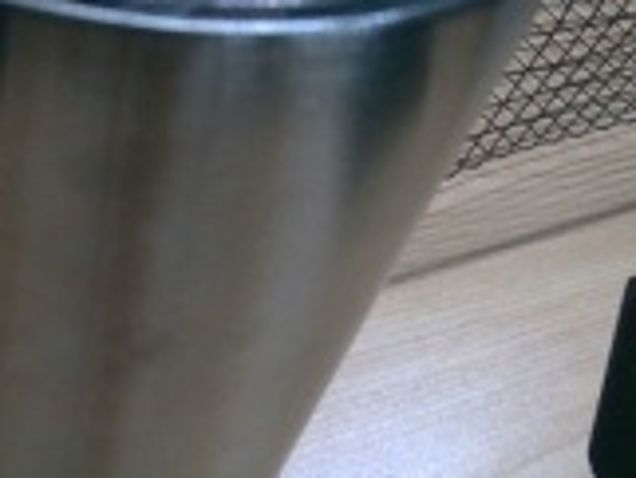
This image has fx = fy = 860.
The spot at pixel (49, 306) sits 8.3 centimeters from the camera.
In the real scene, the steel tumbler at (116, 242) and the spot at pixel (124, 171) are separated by 0.9 centimeters, point to point.
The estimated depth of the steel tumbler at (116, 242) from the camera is 7.7 centimeters.
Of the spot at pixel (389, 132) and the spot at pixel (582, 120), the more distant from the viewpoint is the spot at pixel (582, 120).
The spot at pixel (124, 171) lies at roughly 7.1 centimeters from the camera.
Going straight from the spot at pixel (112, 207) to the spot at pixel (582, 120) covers 30.9 centimeters.
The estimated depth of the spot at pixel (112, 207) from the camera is 7.4 centimeters.
